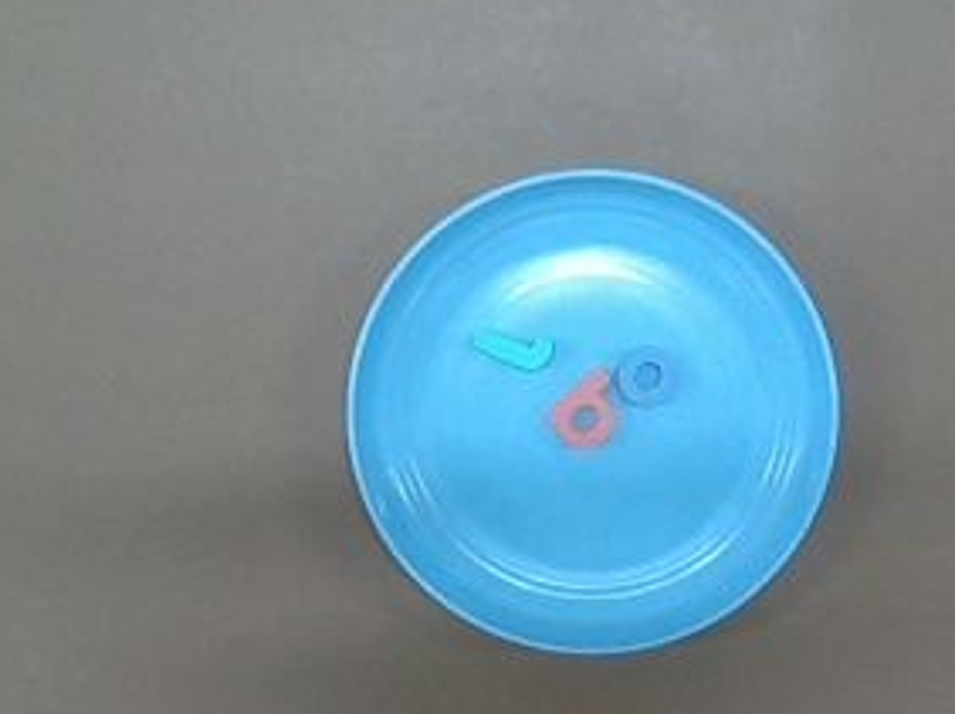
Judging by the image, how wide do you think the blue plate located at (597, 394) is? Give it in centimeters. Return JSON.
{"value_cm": 19.6}

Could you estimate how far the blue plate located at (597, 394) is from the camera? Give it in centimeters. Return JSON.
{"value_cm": 54.3}

